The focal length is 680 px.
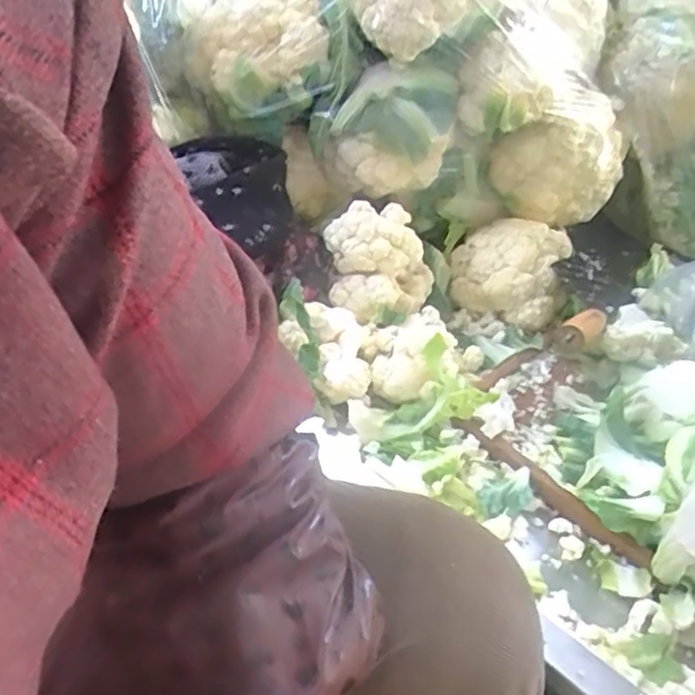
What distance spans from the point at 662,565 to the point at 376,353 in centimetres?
30.7

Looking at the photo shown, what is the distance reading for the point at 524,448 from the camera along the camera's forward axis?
630 millimetres

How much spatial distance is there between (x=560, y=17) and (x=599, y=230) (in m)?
0.340

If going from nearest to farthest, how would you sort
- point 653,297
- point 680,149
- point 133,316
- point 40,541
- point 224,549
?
point 40,541, point 133,316, point 224,549, point 680,149, point 653,297

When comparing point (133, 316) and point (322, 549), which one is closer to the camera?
point (133, 316)

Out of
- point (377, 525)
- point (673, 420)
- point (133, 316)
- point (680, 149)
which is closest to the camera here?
point (133, 316)

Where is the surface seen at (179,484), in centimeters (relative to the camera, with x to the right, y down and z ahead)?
(-7.2, 5.9, 29.3)

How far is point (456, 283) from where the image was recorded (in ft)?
2.481

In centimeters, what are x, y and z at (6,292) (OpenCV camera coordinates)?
(-8.6, -1.4, 17.2)

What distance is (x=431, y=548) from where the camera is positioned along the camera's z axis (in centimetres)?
36.9

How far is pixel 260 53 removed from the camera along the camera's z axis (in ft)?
2.131

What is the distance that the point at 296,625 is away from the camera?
304mm

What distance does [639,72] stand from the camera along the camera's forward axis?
1.970ft

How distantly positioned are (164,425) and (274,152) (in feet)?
1.586

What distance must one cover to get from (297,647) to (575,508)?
0.353 metres

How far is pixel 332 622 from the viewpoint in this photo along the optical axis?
31.6 cm

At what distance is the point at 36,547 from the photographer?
198 millimetres

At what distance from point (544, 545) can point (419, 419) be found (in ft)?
0.516

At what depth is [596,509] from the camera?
555 mm

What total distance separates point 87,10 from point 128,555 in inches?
8.57

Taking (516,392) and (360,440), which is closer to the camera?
(360,440)

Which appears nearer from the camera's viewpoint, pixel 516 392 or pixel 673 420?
pixel 673 420

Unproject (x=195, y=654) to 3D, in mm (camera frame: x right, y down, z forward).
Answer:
(-65, 130, 289)
